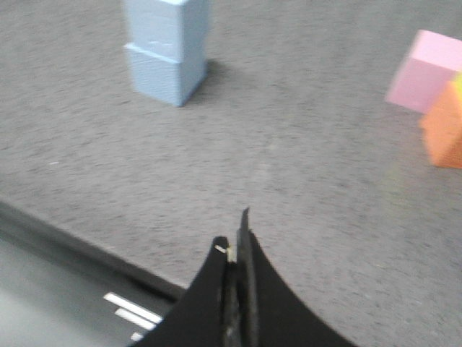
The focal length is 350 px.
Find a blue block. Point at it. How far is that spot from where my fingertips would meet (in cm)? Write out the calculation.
Where the fingertips would meet: at (237, 262), depth ≈ 11.7 cm
Blue block: at (167, 79), depth ≈ 37.2 cm
Forward = object depth - fingertip depth = 37.2 - 11.7 = 25.5 cm
Right of the fingertips ≈ -6.7 cm
Down from the fingertips ≈ -12.1 cm
Distance = √(forward² + right² + down²) = √(25.5² + (-6.7)² + (-12.1)²) = 29.0 cm
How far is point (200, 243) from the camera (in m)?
0.301
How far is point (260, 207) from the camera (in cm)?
32.4
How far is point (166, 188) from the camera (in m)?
0.332
